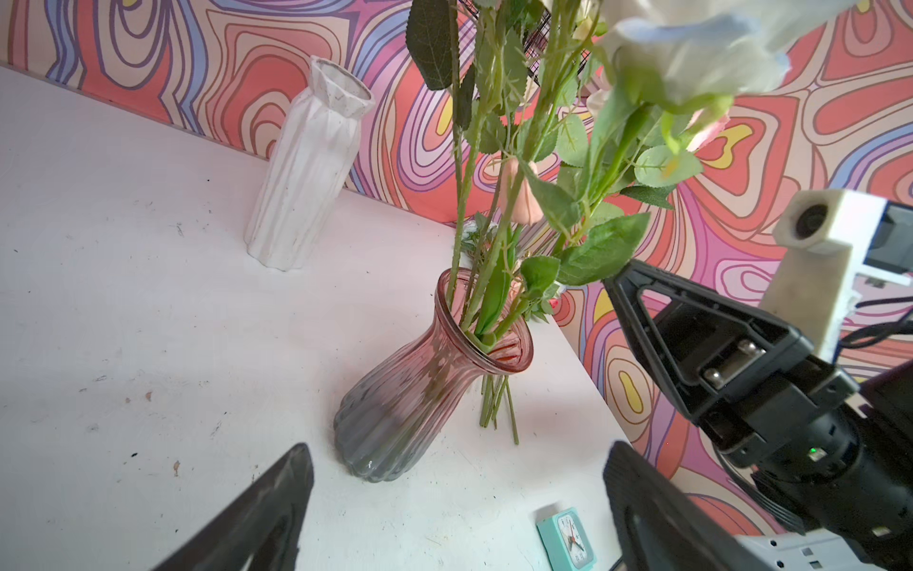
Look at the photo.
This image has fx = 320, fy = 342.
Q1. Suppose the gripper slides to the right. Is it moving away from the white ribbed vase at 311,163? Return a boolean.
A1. true

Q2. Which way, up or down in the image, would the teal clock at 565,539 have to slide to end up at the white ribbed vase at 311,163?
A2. up

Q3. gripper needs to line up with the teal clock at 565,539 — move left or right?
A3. right

